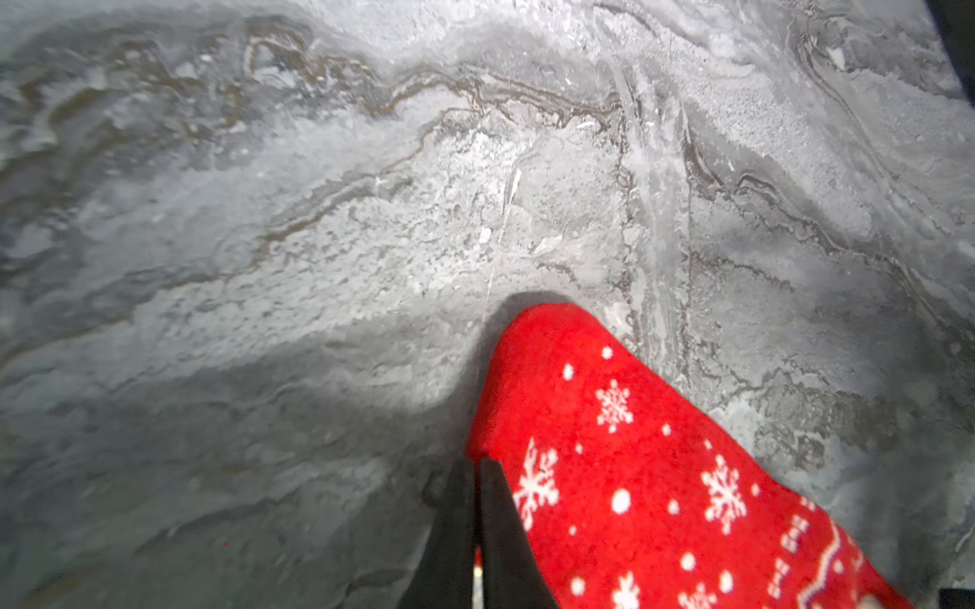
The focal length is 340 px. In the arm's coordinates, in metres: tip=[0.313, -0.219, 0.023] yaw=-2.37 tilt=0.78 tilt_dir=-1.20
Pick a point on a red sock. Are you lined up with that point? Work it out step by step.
Red sock: pixel (633, 474)
Spot straight below the gripper: (481, 482)
Offset right in the picture ≈ 0.054 m
Offset up in the picture ≈ -0.004 m
Picture right, in the arm's axes = (cos(yaw), sin(yaw)) = (cos(-2.37), sin(-2.37)) = (-0.717, -0.697)
Picture up, in the arm's axes = (-sin(yaw), cos(yaw)) = (0.697, -0.717)
Move = offset right × picture right + offset up × picture up = 0.054 × (-0.717, -0.697) + (-0.004) × (0.697, -0.717) = (-0.042, -0.035) m
Goal = tip + move = (0.313, -0.219) + (-0.042, -0.035) = (0.271, -0.254) m
Distance to move = √((-0.042)² + (-0.035)²) = 0.055 m
Lined up (within 0.02 m)? 0.055 ≥ 0.02, so no
